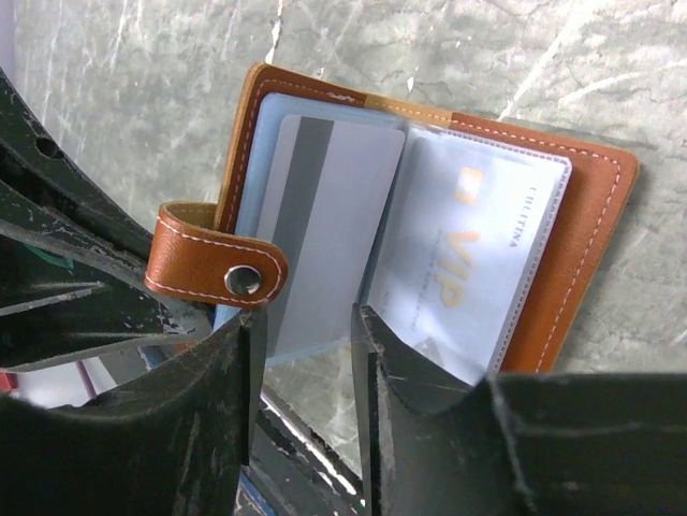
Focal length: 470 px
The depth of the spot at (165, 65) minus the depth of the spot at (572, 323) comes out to 15.0cm.
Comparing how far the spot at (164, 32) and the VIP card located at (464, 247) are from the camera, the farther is the spot at (164, 32).
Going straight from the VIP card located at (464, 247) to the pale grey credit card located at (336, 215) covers 4.3cm.
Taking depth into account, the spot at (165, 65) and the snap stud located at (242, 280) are 22.6cm apart.
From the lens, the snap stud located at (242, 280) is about 12.5cm away.
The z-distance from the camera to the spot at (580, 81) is 13.1cm.
